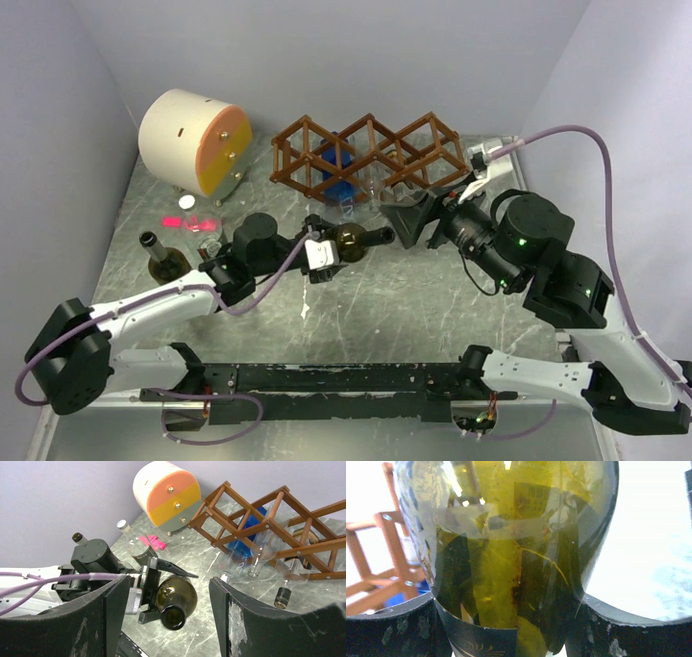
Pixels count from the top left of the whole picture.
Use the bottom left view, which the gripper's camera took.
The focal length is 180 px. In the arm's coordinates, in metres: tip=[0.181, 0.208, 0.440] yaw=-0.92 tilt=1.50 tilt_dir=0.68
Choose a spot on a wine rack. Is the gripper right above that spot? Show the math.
Wine rack: pixel (267, 526)
Spot straight below the gripper: (221, 653)
Error right in the image ≈ 0.157 m
Error up in the image ≈ 0.222 m
Image right, in the arm's axes = (cos(yaw), sin(yaw)) = (cos(-0.92), sin(-0.92)) = (0.606, -0.796)
Image up, in the arm's axes = (-sin(yaw), cos(yaw)) = (0.796, 0.606)
Move = error right × image right + error up × image up = 0.157 × (0.606, -0.796) + 0.222 × (0.796, 0.606) = (0.272, 0.010) m
Goal = tip + move = (0.181, 0.208) + (0.272, 0.010) = (0.453, 0.218) m
Length of the move = √(0.272² + 0.010²) = 0.272 m
Lined up (within 0.02 m)? 0.272 ≥ 0.02, so no
